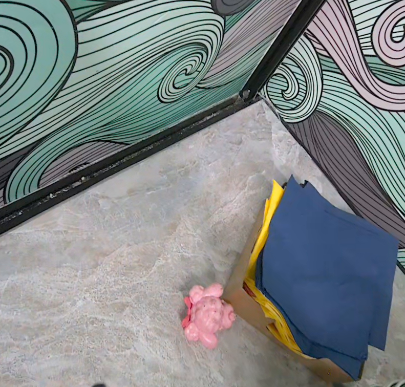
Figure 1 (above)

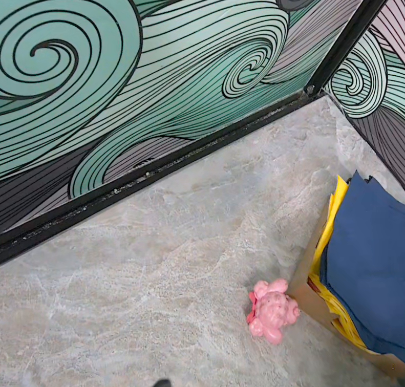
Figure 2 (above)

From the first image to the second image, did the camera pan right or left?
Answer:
left
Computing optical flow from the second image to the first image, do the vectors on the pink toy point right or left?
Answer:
left
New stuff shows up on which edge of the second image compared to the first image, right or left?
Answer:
left
